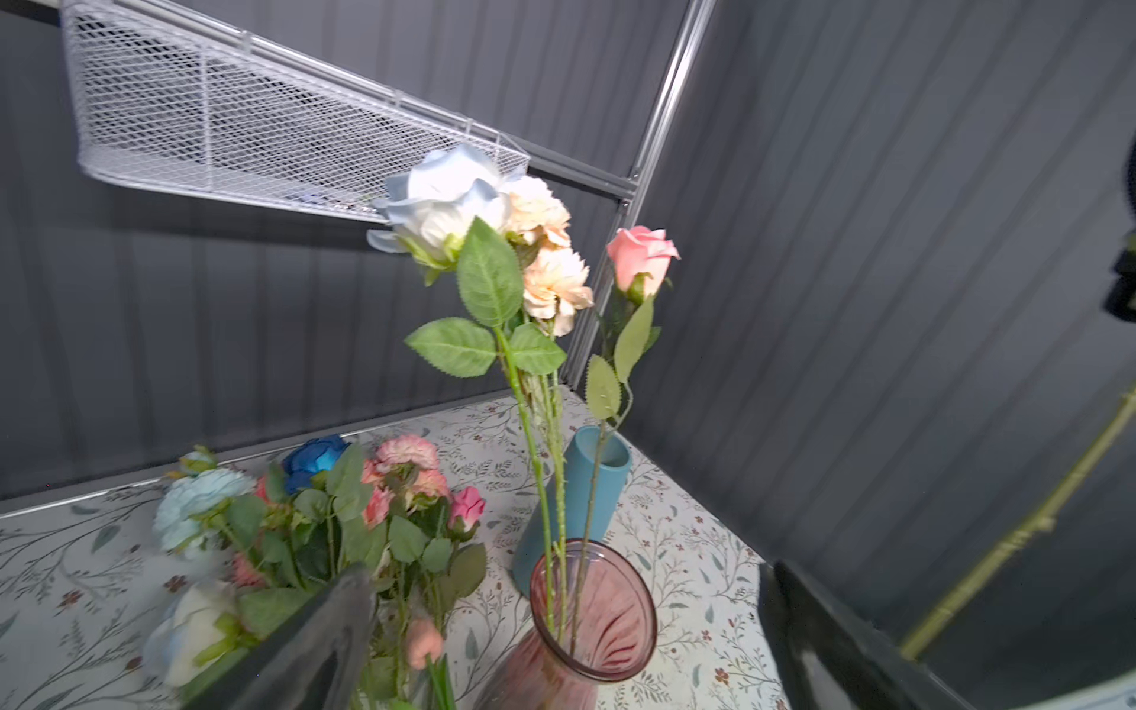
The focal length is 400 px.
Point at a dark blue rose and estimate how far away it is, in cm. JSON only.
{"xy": [313, 460], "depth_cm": 40.7}
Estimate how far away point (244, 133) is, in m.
0.383
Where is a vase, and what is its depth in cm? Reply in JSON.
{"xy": [538, 676], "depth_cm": 30.0}
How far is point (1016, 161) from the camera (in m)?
0.501
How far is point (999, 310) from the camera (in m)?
0.524
